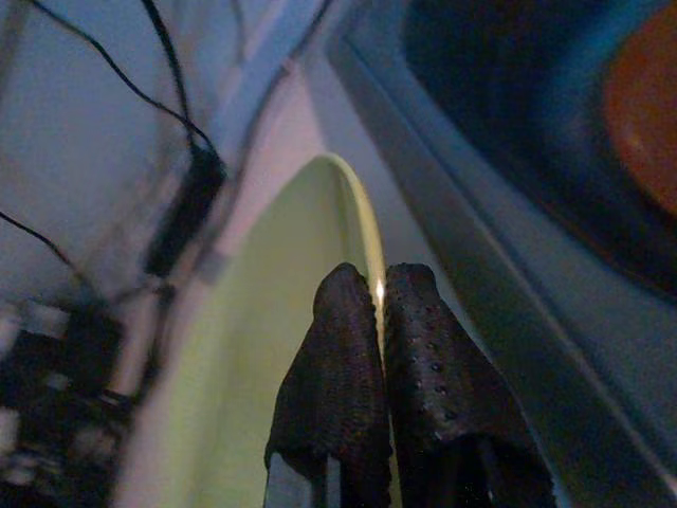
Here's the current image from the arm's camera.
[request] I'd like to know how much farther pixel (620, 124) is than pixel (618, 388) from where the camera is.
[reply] about 184 mm
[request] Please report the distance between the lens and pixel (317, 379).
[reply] about 65 mm
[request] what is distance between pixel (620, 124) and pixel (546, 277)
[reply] about 224 mm
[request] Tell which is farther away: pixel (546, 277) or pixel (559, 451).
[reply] pixel (546, 277)
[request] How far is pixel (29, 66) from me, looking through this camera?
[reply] about 338 mm
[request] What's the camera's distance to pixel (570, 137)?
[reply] about 297 mm
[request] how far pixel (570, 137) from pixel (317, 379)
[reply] about 302 mm
